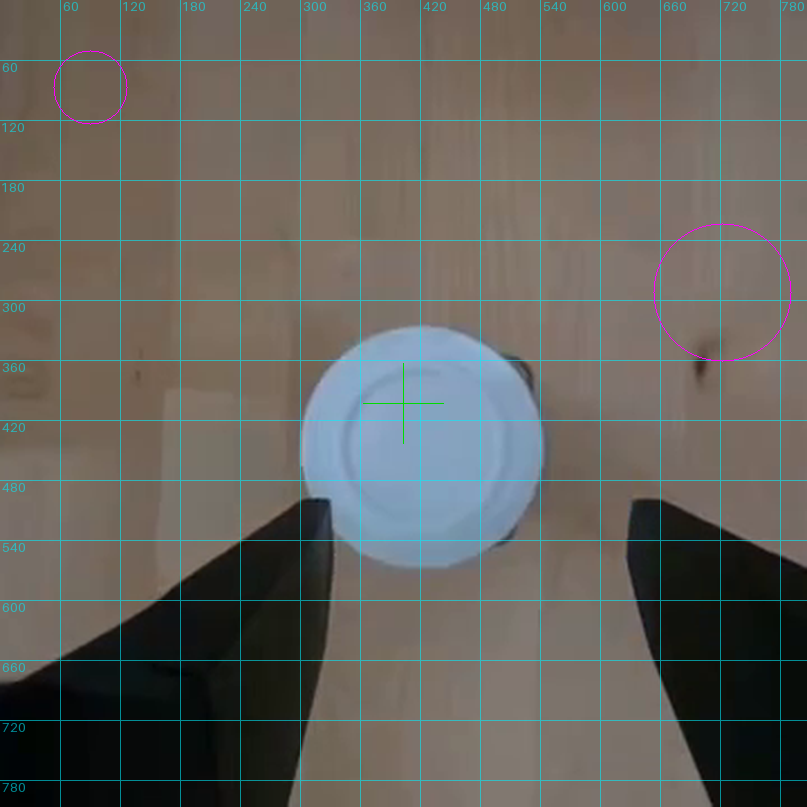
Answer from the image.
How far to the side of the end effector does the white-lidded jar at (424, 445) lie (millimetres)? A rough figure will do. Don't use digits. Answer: left: nine millimetres
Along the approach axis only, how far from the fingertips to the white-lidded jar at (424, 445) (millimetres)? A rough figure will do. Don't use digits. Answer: twenty-four millimetres
